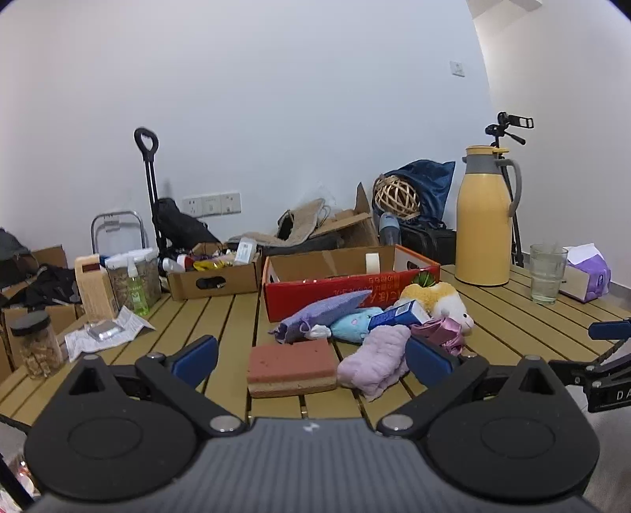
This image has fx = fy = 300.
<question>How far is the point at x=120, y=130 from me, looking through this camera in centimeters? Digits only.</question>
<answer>105.4</answer>
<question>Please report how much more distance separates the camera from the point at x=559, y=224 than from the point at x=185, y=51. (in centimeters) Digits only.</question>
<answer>42.3</answer>
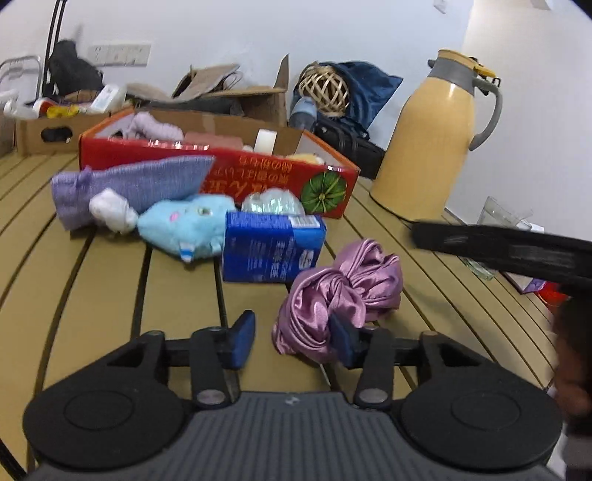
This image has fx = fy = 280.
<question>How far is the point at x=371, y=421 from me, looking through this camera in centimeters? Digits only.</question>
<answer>5.1</answer>
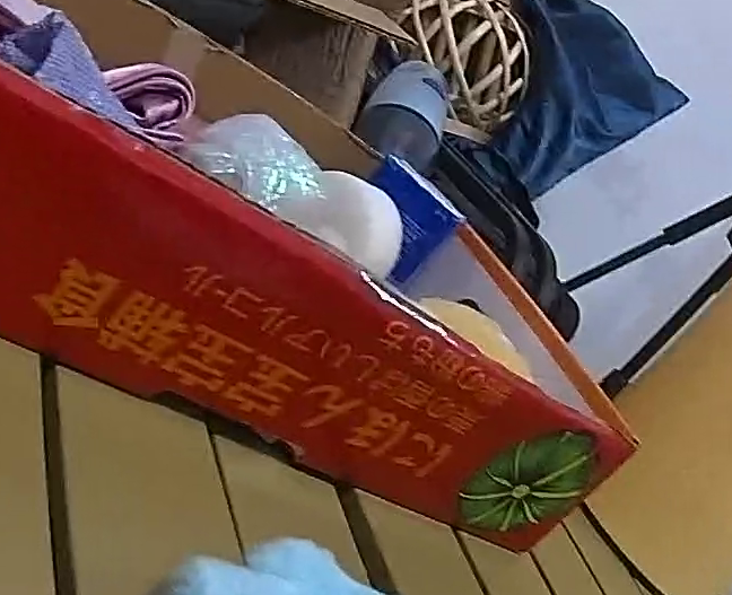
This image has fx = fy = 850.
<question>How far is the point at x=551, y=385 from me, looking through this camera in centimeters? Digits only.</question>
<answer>38.3</answer>
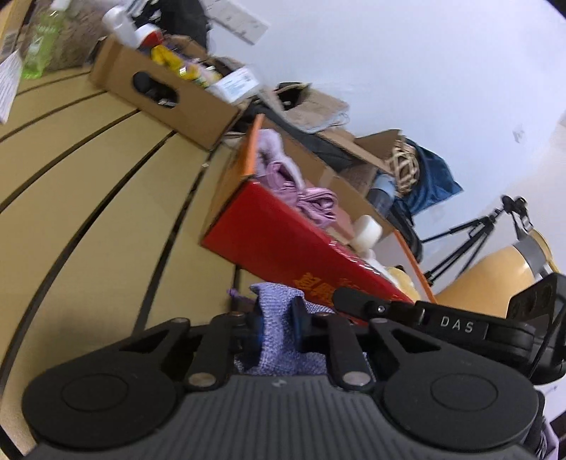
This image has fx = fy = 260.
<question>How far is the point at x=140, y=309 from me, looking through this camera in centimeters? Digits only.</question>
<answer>13.7</answer>
